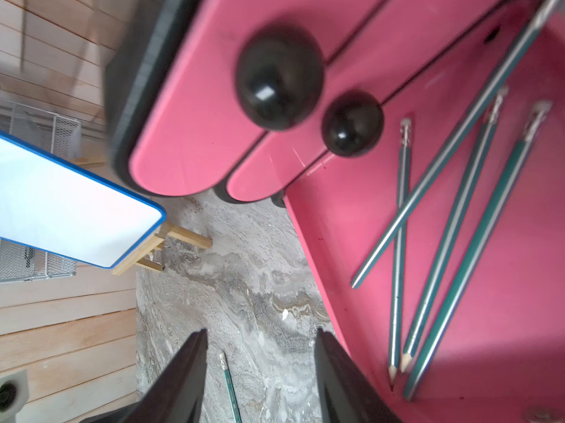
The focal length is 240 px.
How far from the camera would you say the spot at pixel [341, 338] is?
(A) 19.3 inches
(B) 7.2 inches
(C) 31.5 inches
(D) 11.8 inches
(B) 7.2 inches
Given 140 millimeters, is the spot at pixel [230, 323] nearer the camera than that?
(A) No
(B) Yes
(A) No
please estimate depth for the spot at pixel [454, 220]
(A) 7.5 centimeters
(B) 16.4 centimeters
(B) 16.4 centimeters
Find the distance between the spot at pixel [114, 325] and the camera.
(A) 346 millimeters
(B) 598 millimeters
(B) 598 millimeters
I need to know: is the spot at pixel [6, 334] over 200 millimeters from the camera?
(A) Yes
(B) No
(A) Yes
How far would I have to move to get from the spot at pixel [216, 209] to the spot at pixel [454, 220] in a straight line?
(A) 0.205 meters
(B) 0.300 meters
(B) 0.300 meters
